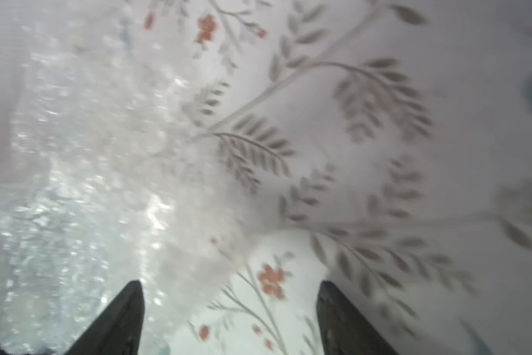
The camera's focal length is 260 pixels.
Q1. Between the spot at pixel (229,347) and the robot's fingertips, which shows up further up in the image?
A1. the robot's fingertips

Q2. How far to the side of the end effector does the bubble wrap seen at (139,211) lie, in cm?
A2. left by 6 cm

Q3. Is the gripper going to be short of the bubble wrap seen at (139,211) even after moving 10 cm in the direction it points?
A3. no

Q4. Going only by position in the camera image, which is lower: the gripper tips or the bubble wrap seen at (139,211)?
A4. the gripper tips

